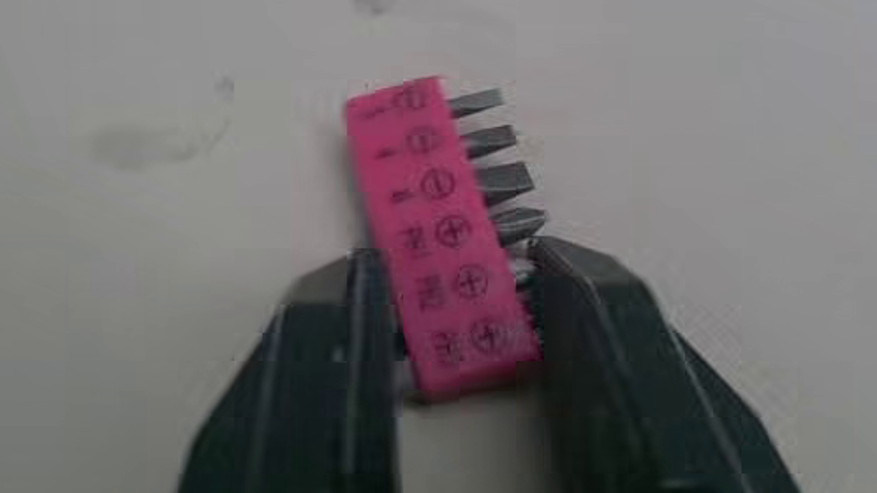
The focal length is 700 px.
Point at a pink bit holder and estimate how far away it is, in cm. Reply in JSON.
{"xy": [432, 212], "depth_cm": 9.7}
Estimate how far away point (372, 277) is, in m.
0.086
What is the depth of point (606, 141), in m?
0.115
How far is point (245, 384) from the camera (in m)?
0.067
